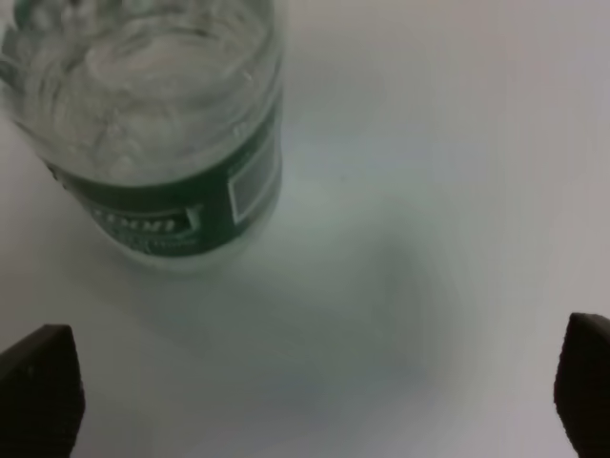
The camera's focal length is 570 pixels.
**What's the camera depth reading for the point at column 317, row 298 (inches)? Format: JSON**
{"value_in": 7}

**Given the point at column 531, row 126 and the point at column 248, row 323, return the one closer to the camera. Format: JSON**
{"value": "point at column 248, row 323"}

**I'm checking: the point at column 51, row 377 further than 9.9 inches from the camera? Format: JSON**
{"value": false}

